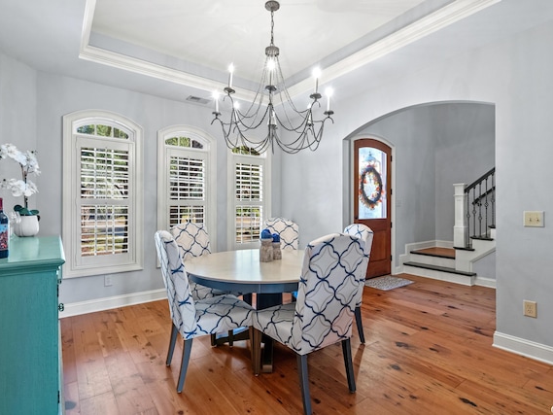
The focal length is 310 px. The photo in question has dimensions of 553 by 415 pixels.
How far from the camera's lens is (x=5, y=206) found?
2.83 meters

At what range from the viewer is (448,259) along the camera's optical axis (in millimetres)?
5188

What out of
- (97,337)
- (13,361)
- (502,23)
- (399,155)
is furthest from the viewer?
(399,155)

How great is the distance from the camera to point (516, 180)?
2.56m

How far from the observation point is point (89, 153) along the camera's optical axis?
11.9ft

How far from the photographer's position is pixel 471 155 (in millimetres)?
6352

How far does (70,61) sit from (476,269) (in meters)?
5.83

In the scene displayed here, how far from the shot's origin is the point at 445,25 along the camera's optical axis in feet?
8.18

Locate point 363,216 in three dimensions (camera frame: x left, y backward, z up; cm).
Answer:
(-142, -503, -14)

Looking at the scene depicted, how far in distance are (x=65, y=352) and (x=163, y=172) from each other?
7.29 feet

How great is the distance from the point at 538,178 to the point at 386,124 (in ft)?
10.4

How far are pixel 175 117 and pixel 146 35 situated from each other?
1183 mm

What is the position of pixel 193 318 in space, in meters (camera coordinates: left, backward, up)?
(0.55, -2.09, -0.74)

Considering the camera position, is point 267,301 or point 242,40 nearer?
point 267,301

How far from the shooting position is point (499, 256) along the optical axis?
2671mm

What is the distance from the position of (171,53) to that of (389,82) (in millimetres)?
2477

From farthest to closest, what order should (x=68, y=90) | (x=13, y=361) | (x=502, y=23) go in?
1. (x=68, y=90)
2. (x=502, y=23)
3. (x=13, y=361)

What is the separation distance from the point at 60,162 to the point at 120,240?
1060 millimetres

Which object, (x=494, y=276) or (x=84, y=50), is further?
(x=494, y=276)

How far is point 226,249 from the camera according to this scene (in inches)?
182

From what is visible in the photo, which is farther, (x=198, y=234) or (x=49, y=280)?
(x=198, y=234)

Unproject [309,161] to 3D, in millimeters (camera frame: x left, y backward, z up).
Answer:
(-512, -4808, 703)

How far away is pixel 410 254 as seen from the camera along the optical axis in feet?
18.8
